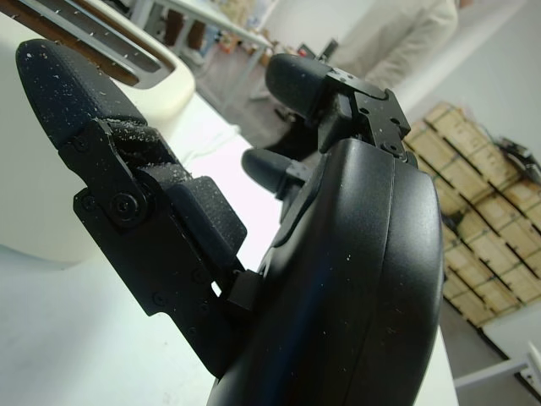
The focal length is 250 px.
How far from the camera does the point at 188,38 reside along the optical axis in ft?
8.010

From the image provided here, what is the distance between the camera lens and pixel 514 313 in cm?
261.9

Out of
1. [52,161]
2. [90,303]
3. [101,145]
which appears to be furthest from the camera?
[90,303]

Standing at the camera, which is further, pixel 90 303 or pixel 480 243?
pixel 480 243

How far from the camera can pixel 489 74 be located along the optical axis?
8.382 ft

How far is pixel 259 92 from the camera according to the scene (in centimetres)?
296.7

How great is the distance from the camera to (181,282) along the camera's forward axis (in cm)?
6.6

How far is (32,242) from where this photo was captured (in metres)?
0.195

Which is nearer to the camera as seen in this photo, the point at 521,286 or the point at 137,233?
the point at 137,233

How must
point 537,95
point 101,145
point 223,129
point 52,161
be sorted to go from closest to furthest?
point 101,145, point 52,161, point 223,129, point 537,95

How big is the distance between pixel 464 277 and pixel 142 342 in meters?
3.478

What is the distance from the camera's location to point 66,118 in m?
0.061

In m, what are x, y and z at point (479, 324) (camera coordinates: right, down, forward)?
(2.425, 1.398, 2.766)

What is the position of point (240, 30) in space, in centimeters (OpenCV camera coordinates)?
(-11.7, -92.8, 139.5)

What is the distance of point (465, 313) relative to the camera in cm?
279.6

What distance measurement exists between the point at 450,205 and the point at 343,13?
8.319ft

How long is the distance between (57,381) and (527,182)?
3561 mm

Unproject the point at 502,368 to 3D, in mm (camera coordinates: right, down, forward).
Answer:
(968, 682, 974)

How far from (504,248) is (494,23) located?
89.47 inches

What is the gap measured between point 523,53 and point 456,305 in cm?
270.7

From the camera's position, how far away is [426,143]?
9.001 feet

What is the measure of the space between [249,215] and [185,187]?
372 millimetres
